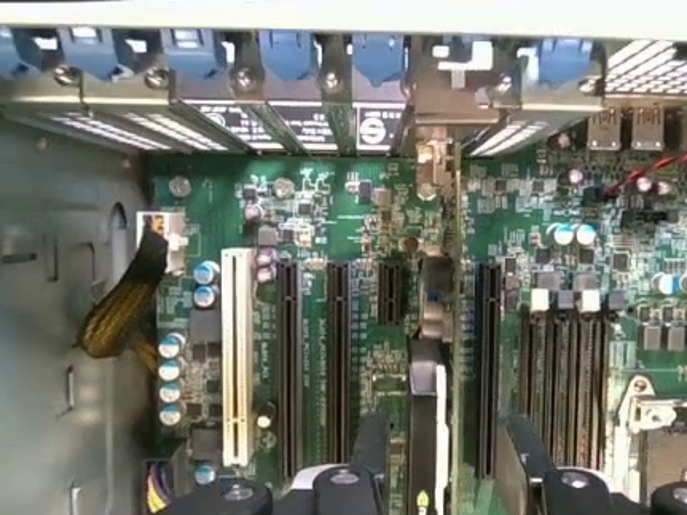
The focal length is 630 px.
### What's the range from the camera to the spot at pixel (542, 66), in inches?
5.5 in

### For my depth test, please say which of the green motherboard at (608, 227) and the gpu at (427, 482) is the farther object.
The green motherboard

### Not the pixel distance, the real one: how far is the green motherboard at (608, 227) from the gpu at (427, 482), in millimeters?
133 mm

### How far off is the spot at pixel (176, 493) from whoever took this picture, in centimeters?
24.8 cm

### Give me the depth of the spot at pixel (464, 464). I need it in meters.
0.262 m

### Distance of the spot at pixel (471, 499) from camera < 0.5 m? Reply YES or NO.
YES

